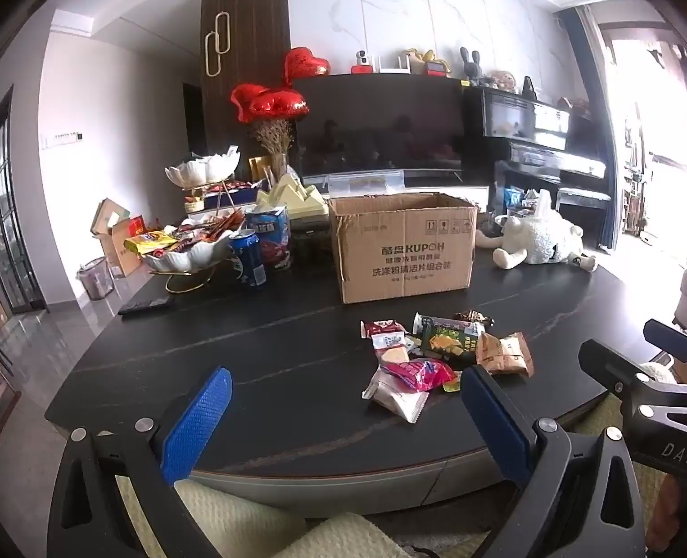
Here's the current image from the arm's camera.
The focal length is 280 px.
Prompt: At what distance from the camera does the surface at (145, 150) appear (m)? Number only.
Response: 2.221

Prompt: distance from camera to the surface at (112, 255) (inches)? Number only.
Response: 66.9

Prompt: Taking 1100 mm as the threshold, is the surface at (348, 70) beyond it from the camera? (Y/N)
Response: Y.

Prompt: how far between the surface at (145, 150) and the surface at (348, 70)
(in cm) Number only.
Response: 231.5

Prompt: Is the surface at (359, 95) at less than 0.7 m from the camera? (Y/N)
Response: N.

